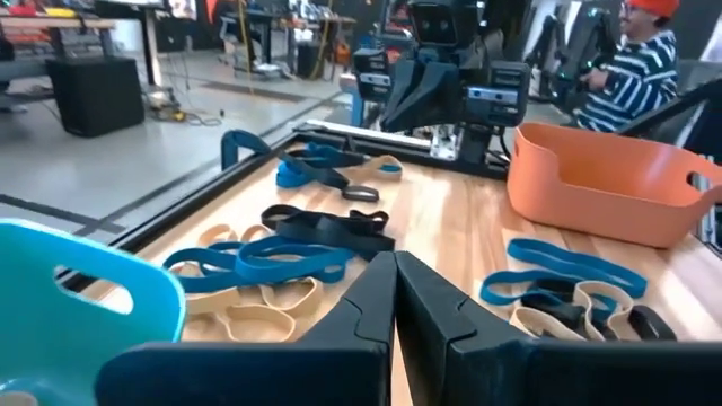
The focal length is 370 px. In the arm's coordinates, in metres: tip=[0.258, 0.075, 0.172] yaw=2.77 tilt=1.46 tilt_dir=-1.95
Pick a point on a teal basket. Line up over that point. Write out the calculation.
Teal basket: at (63, 334)
Where the gripper would land: below the image
Gap right in the image ≈ -0.200 m
Gap up in the image ≈ 0.087 m
Image right, in the arm's axes = (cos(yaw), sin(yaw)) = (cos(2.77), sin(2.77)) = (-0.932, 0.363)
Image up, in the arm's axes = (-sin(yaw), cos(yaw)) = (-0.363, -0.932)
Move = gap right × image right + gap up × image up = -0.200 × (-0.932, 0.363) + 0.087 × (-0.363, -0.932) = (0.155, -0.154) m
New position = tip + move = (0.258, 0.075) + (0.155, -0.154) = (0.413, -0.079) m
Distance to move = √(0.155² + (-0.154)²) = 0.218 m
Lined up already (within 0.02 m)? 0.218 ≥ 0.02, so no
